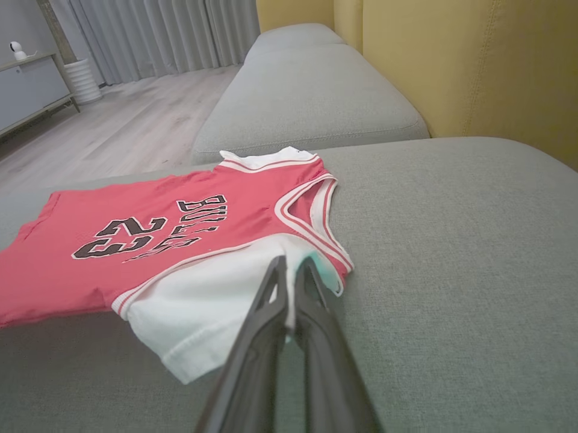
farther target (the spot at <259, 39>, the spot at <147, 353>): the spot at <259, 39>
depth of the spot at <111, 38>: 3.43 metres
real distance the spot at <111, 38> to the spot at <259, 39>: 2.33 metres
